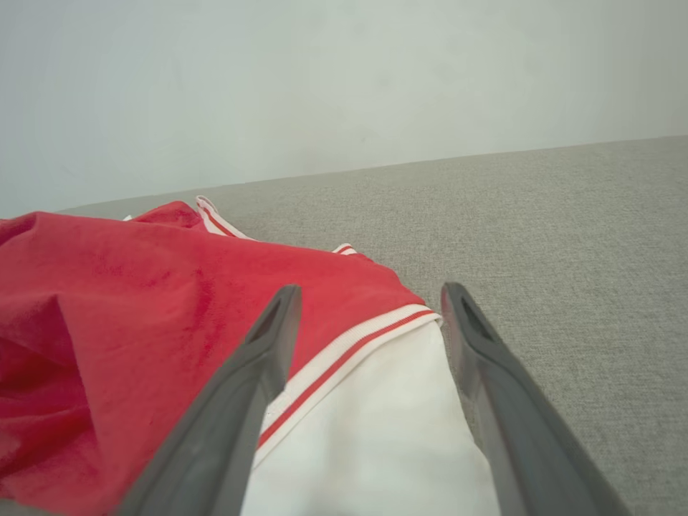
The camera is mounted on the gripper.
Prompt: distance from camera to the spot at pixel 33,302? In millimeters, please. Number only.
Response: 169

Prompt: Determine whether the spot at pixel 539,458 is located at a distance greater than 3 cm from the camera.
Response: Yes

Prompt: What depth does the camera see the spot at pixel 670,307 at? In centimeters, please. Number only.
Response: 16.0

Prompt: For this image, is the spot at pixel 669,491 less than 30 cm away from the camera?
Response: Yes

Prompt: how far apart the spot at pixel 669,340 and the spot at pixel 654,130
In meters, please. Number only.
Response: 0.505

